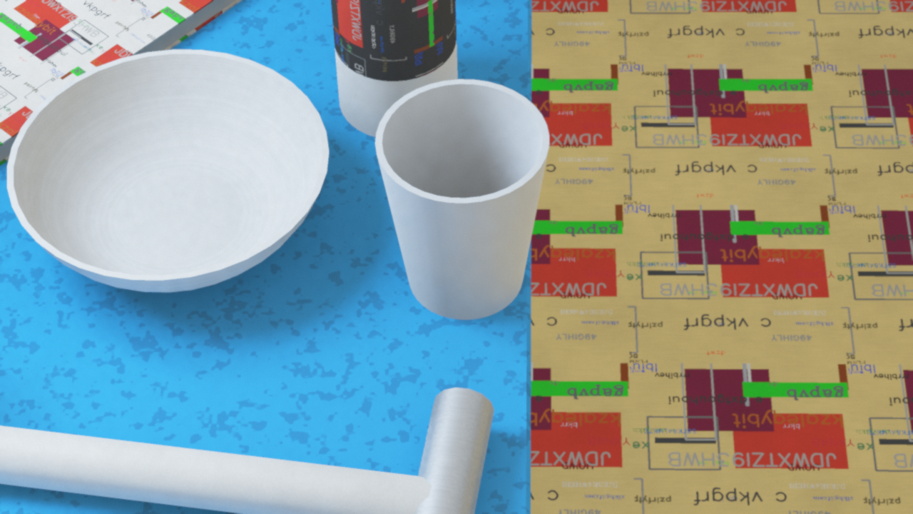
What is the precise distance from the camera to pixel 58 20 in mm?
1166

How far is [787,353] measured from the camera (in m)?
1.820

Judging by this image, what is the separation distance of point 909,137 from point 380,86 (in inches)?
38.76

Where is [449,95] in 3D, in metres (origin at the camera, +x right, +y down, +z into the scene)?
(-0.003, -0.073, 1.020)

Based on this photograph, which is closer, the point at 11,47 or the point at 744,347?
the point at 11,47

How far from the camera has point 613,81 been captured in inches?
80.08

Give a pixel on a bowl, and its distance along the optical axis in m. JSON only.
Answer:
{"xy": [168, 169], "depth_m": 1.106}

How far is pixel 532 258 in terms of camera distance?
1894 millimetres

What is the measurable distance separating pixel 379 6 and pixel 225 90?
9.9 centimetres

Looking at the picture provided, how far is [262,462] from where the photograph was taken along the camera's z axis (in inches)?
37.79

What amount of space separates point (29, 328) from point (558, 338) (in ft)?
2.754

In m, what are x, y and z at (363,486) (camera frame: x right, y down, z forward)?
(-0.039, 0.096, 0.950)

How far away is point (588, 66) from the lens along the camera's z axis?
6.720ft

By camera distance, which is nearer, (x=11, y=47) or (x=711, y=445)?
(x=11, y=47)

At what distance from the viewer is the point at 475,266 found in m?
1.008

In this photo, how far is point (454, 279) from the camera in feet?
3.334

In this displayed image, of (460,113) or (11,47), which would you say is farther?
(11,47)

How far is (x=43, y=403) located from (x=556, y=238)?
937 mm
